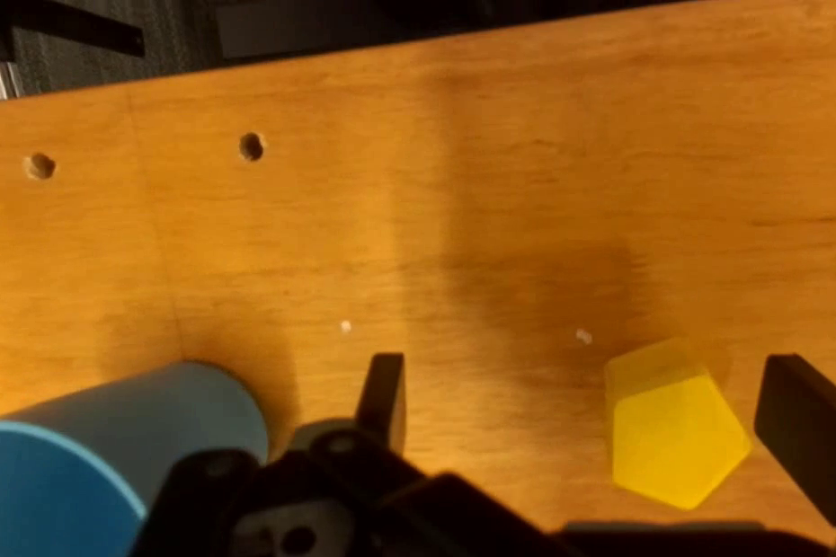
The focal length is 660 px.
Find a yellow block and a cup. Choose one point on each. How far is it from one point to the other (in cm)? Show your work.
Yellow block: at (679, 435), depth ≈ 16.6 cm
Cup: at (148, 420), depth ≈ 18.6 cm
Difference across the image ≈ 14.3 cm
Depth difference = 18.6 − 16.6 = 2.0 cm
Distance = √(difference across the image² + depth difference²) = √(14.3² + 2.0²) = 14.4 cm
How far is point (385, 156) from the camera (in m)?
0.210
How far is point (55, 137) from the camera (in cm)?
22.6
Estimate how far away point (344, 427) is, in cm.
11.7
